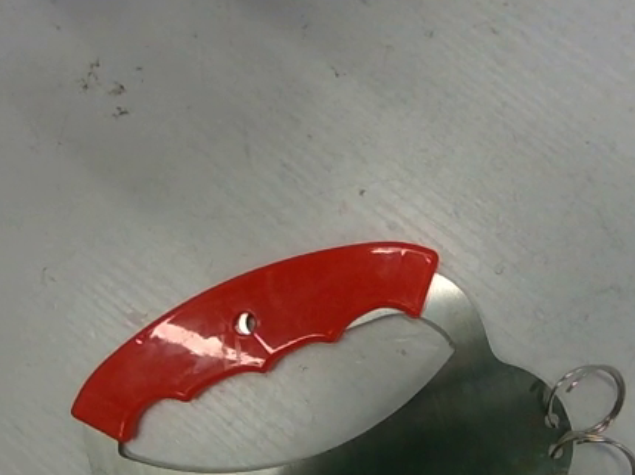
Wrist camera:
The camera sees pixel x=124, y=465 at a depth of 173 millimetres.
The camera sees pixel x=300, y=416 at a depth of 166 millimetres.
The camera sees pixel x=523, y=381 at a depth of 157 millimetres.
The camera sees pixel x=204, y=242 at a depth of 173 millimetres.
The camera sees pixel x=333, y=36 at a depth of 170 millimetres.
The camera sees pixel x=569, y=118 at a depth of 159 millimetres.
